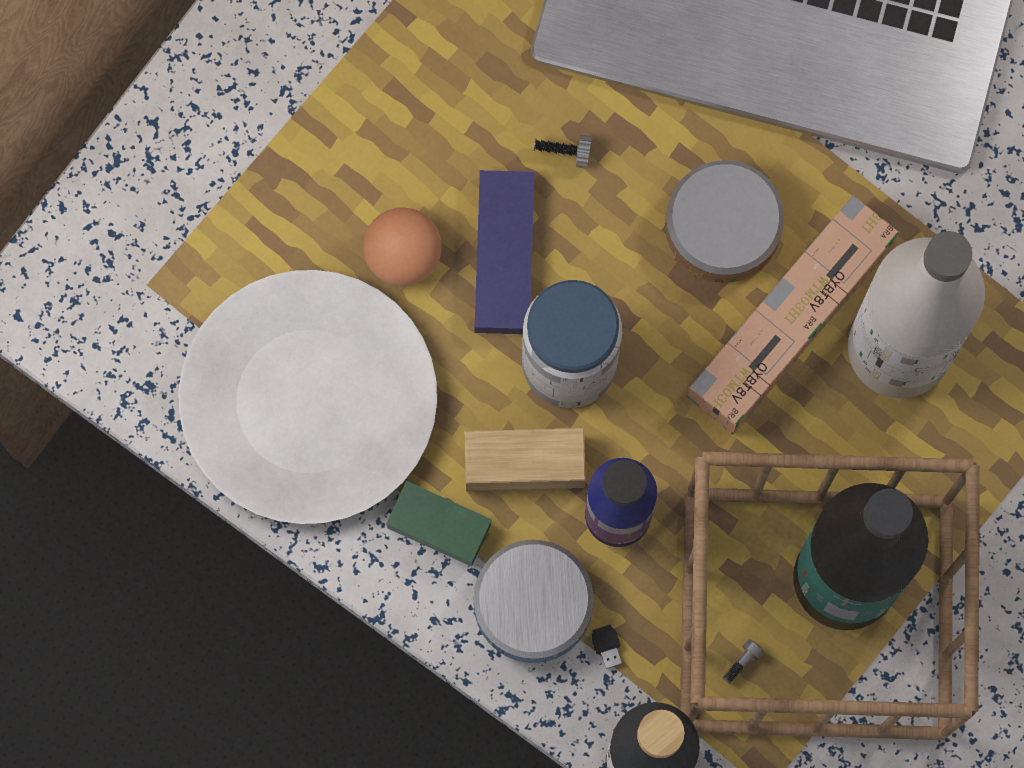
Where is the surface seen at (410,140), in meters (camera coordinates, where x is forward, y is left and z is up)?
(2.735, 0.075, 0.179)

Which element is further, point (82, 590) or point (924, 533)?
point (82, 590)

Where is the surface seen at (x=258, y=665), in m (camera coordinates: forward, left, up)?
(3.382, 0.230, -0.256)

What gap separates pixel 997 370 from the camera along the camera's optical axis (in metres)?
2.704

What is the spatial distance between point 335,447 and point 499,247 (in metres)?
0.187

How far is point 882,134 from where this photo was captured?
272.5cm

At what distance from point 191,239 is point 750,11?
444mm

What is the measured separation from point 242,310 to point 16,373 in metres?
0.506

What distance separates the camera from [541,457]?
2.655 meters

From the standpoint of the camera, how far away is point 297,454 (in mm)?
2686

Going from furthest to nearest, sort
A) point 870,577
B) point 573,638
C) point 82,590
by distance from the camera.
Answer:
1. point 82,590
2. point 573,638
3. point 870,577

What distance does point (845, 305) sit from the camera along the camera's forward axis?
8.900 feet

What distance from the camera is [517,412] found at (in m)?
2.696

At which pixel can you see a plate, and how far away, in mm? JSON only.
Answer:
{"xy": [307, 396], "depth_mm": 2694}

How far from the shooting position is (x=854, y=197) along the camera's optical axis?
8.822ft

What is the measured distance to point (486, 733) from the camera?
3371mm

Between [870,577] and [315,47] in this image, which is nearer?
[870,577]

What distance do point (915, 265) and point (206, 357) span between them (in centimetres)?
53.5
